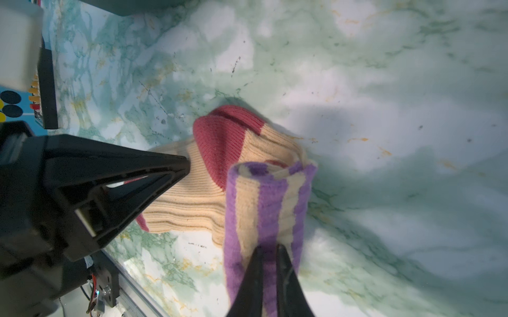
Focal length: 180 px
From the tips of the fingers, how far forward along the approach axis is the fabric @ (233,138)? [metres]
approximately 0.06 metres
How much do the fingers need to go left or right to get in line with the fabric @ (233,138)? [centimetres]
left: 2 centimetres
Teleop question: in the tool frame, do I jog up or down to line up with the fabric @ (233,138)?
up
